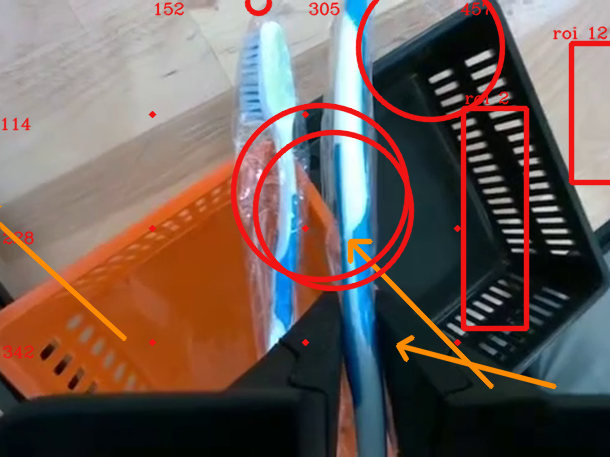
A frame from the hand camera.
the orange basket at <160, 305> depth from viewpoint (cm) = 19.0
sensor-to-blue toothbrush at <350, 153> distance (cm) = 8.5
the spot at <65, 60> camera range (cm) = 16.9
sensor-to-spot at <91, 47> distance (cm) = 17.1
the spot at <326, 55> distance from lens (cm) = 20.3
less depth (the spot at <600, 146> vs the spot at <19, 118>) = spot at <19, 118>
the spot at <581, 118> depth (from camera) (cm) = 26.1
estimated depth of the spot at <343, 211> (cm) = 8.3
